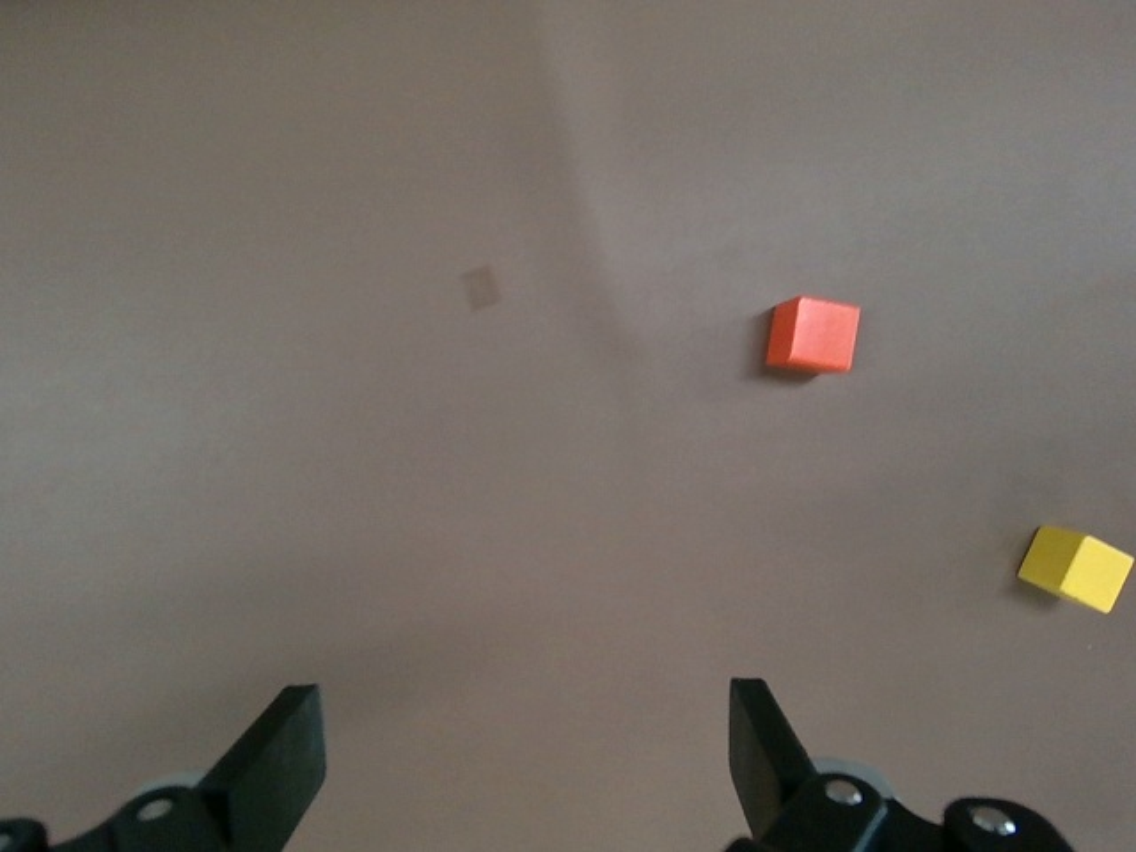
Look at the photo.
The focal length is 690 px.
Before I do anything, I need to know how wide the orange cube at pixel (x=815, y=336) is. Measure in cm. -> 6.6 cm wide.
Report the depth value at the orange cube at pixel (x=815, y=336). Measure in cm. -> Around 51.3 cm.
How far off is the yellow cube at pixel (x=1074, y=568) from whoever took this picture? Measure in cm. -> Roughly 54.5 cm from the viewpoint.
